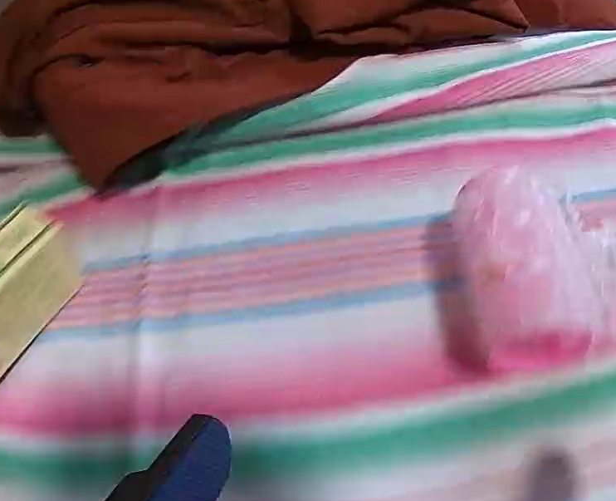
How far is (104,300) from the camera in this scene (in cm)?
18.3

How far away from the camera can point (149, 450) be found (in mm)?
144

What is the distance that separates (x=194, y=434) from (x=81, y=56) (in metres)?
0.19

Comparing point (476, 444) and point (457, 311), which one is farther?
point (457, 311)

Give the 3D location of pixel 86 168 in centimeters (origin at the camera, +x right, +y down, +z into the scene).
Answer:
(-10.0, -3.6, 21.0)

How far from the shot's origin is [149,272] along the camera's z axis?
0.19m

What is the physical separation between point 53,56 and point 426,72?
18.5 cm

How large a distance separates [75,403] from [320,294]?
0.10 m

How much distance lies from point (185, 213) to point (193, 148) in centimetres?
3.7

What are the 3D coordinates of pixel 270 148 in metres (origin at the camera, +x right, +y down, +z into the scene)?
(-0.018, -0.045, 0.223)

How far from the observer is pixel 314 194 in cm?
20.2

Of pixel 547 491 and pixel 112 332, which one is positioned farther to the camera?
pixel 112 332

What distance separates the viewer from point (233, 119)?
0.22 m

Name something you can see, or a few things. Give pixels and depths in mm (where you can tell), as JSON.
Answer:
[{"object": "rust-brown cloth", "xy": [279, 45], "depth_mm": 255}, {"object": "small green box", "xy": [1, 302]}]

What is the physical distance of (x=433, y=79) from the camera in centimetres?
22.7

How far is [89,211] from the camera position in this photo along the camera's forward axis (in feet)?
0.70

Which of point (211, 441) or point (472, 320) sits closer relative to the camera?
point (211, 441)

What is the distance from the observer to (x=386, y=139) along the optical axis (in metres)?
0.22
